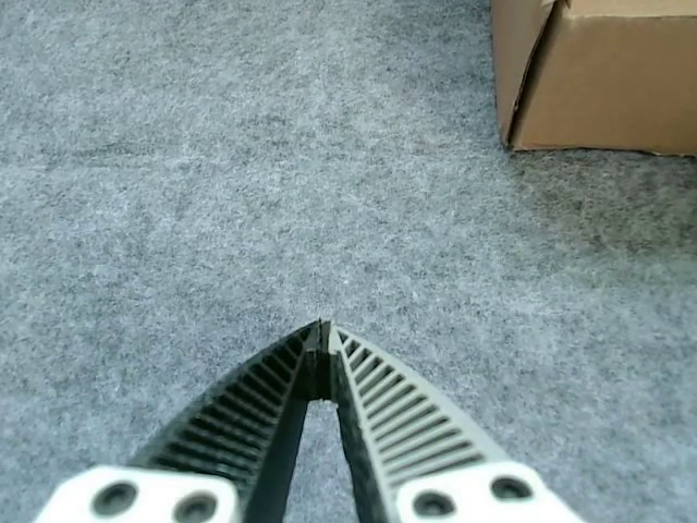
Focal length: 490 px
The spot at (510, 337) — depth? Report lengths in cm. ~15.2 centimetres
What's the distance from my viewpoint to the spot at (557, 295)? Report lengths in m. ~0.155 metres
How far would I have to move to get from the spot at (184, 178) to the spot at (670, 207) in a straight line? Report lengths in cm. ~17.0 centimetres
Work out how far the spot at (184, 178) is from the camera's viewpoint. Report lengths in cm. ~18.6 centimetres
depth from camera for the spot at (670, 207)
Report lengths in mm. ~162 millimetres
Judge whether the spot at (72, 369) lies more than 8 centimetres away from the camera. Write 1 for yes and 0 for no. 1
